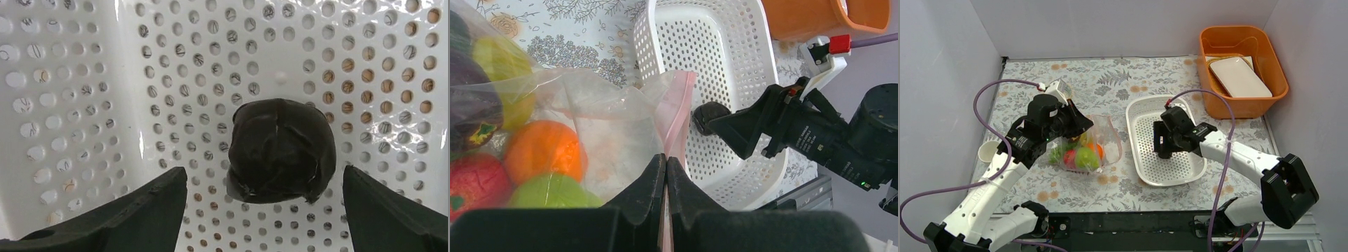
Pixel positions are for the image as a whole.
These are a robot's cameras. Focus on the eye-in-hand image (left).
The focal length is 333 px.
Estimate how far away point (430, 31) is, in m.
0.170
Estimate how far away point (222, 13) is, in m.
0.184
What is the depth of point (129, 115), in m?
0.207
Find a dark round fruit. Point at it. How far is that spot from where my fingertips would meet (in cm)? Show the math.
Where the fingertips would meet: pixel (264, 175), depth ≈ 14.9 cm
Dark round fruit: pixel (280, 150), depth ≈ 14.9 cm
Forward = object depth − fingertip depth = 14.9 − 14.9 = 0.0 cm
Right of the fingertips ≈ 0.7 cm
Down from the fingertips ≈ -1.1 cm
Distance = √(forward² + right² + down²) = √(0.0² + 0.7² + (-1.1)²) = 1.3 cm
